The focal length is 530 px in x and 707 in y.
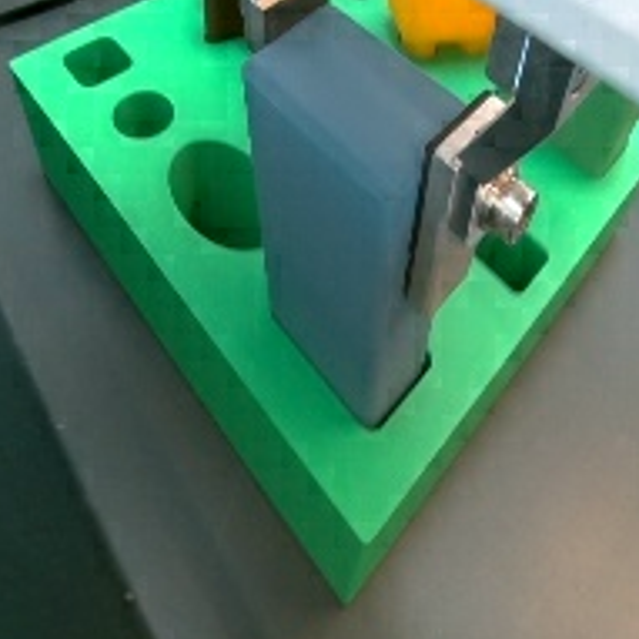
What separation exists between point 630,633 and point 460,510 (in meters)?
0.069

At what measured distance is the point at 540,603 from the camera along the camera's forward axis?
196mm

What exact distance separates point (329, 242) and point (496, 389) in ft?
0.347

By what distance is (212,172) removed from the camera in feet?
0.777

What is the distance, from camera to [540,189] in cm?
23.2

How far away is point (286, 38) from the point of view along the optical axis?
14.0 centimetres

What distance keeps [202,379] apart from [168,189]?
6.0 cm

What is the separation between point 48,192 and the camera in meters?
0.274

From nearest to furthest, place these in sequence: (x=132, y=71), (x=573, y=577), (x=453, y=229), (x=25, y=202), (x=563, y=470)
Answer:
1. (x=453, y=229)
2. (x=573, y=577)
3. (x=563, y=470)
4. (x=132, y=71)
5. (x=25, y=202)

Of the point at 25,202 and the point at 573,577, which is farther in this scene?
the point at 25,202

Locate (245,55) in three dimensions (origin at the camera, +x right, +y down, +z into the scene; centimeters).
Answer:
(-3.7, -9.9, 26.1)

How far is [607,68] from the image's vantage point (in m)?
0.067

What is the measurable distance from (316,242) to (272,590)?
0.101 meters

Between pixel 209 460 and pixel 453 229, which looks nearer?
pixel 453 229

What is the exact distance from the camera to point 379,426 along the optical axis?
0.175 m

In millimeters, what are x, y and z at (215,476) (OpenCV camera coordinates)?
(-41, 47, 209)

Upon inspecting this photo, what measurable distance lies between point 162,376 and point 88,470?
0.041 metres

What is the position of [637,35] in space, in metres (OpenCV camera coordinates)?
(0.038, -0.026, 0.062)

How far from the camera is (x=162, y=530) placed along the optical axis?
0.197 metres

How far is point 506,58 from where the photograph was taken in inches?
3.99

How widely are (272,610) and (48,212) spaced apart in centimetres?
18.8

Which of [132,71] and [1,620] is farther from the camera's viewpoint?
[132,71]

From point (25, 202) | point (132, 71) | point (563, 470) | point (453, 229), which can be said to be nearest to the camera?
point (453, 229)
